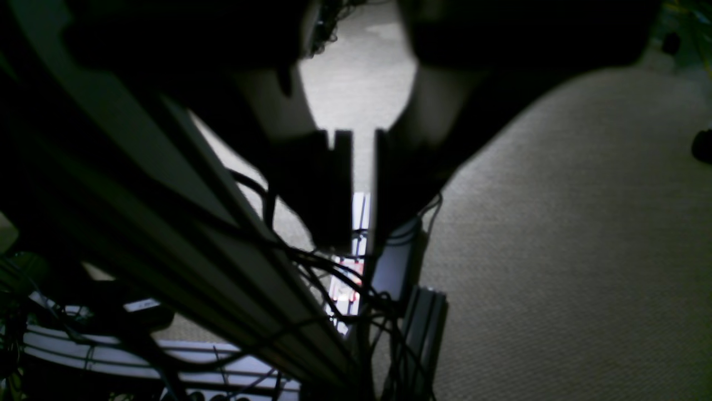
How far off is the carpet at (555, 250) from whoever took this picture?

around 59.0cm

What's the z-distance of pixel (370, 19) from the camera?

around 152.3cm

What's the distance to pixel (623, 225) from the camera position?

around 60.4cm

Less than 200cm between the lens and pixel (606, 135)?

yes

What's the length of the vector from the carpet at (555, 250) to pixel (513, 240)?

around 7.2cm

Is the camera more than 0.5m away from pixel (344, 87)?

yes

